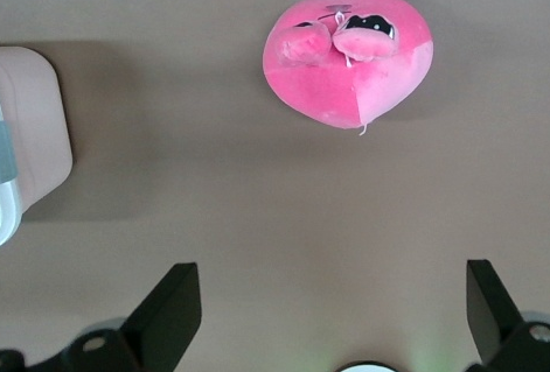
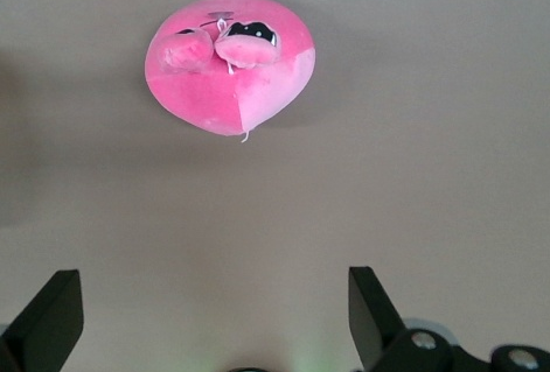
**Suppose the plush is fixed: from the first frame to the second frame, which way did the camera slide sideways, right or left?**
right

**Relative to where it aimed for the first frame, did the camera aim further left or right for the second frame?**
right

